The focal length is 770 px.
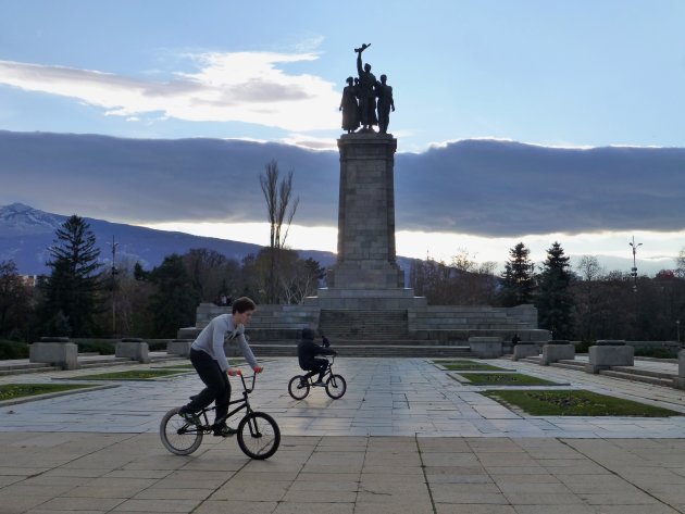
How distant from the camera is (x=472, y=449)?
9766 millimetres

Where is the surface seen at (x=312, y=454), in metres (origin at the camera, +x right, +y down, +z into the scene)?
(-0.36, 2.40, 9.38)

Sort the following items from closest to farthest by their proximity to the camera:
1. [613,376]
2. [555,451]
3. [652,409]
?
[555,451]
[652,409]
[613,376]

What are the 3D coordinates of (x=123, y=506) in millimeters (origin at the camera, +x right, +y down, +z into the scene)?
(-1923, 2195, 6797)

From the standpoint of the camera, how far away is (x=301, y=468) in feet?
27.9

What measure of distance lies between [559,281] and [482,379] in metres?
55.5

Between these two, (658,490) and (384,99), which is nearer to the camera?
(658,490)

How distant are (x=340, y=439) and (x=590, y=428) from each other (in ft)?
12.5

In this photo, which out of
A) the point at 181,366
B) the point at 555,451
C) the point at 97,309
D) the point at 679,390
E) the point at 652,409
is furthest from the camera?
the point at 97,309

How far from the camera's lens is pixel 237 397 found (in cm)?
1628

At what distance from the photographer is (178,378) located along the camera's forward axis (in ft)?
71.6

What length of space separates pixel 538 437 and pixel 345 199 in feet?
126

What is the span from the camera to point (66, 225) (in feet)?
254

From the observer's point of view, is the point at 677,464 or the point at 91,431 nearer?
the point at 677,464

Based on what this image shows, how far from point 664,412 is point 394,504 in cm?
820

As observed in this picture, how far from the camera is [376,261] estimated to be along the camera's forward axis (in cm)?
4775

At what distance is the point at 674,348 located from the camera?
45.7 meters

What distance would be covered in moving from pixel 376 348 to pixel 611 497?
1133 inches

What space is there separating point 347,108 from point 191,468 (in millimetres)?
42710

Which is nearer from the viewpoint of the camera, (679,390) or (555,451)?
(555,451)

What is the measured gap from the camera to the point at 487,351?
36562mm

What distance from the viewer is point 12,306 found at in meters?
69.9

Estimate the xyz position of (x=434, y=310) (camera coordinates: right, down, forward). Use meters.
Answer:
(5.28, 3.06, 44.47)
